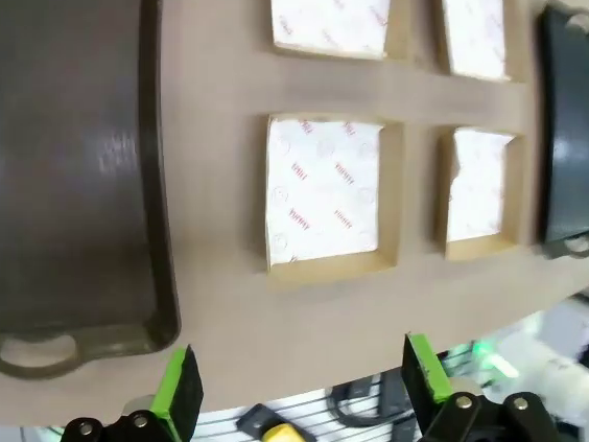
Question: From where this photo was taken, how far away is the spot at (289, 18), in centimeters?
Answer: 30.1

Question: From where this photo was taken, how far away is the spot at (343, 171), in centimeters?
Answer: 35.0

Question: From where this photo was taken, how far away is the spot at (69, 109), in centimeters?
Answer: 25.4

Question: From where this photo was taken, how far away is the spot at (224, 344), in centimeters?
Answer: 34.5

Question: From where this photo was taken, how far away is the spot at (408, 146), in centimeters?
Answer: 36.7

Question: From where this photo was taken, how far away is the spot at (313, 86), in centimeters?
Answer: 32.3

